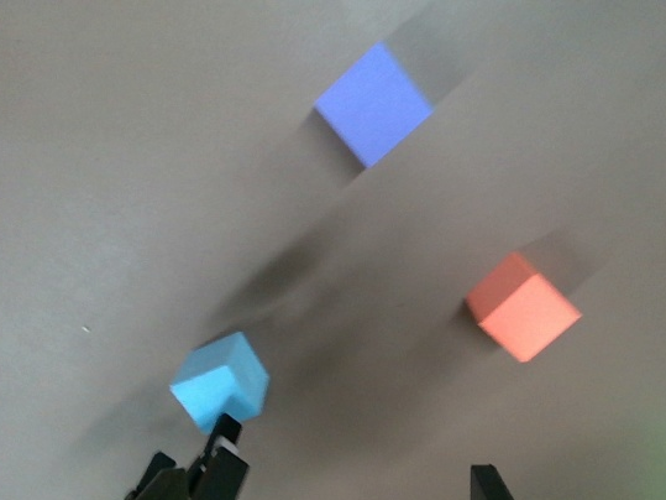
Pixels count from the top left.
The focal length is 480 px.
**Question:** If the orange block located at [524, 307] were mistakenly moved to exactly where the blue block located at [221, 381] is, would it shift to the left or right?
A. right
B. left
**Answer:** B

**Question:** Rotate the picture 90 degrees anticlockwise: which edge, bottom or top, is the orange block located at [524, 307] now closer to?
A. top
B. bottom
**Answer:** A

**Question:** To swap the places of the purple block located at [372, 103] and the blue block located at [221, 381], which way in the image must the blue block located at [221, 381] move, left or right?
A. right
B. left
**Answer:** A

